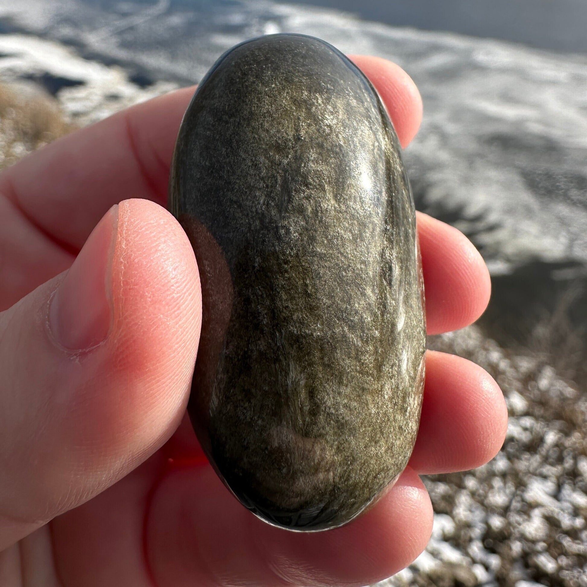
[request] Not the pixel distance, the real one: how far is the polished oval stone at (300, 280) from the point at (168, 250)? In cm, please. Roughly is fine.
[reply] 2 cm
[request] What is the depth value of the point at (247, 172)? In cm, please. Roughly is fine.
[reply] 11 cm
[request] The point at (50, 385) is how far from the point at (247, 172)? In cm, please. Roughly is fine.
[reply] 4 cm
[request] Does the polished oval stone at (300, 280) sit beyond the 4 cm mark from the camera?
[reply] Yes
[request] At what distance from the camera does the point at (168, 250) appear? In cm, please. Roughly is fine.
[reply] 10 cm
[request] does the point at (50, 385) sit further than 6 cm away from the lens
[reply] Yes
